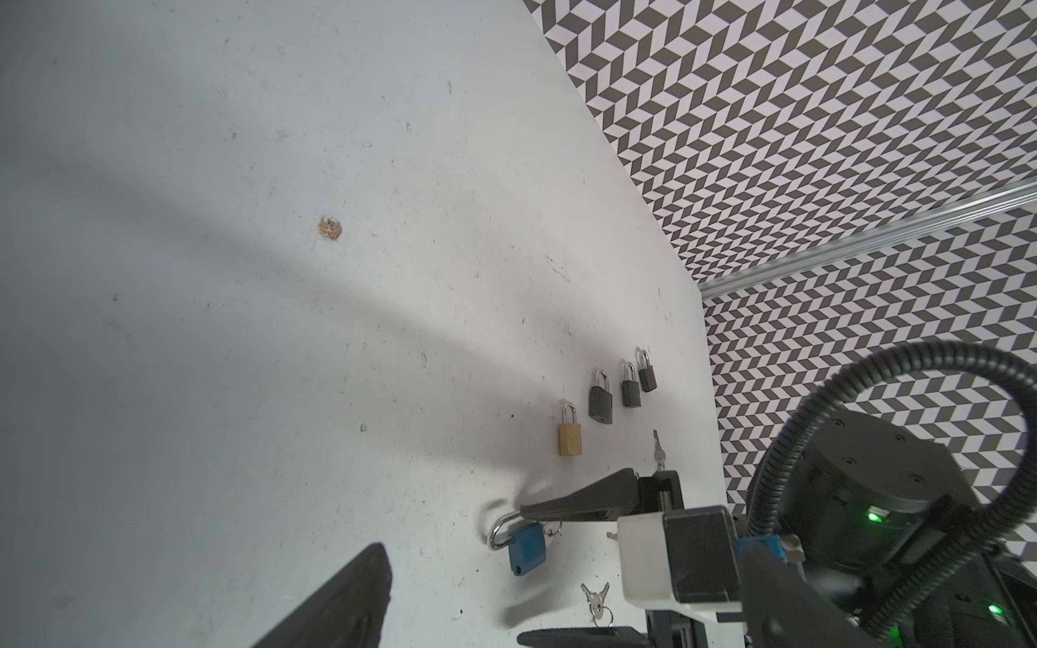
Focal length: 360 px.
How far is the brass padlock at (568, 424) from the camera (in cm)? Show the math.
Real size ≈ 4.4 cm
Opposite edges: (568, 401), (570, 455)
Size in pixels = √((570 − 568)² + (455 − 401)²) = 54 px
Depth = focal length × real size / size in pixels = 360 × 4.4 / 54 = 29.3 cm
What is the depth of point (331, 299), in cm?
17.0
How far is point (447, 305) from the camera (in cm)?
22.9
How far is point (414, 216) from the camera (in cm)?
22.1
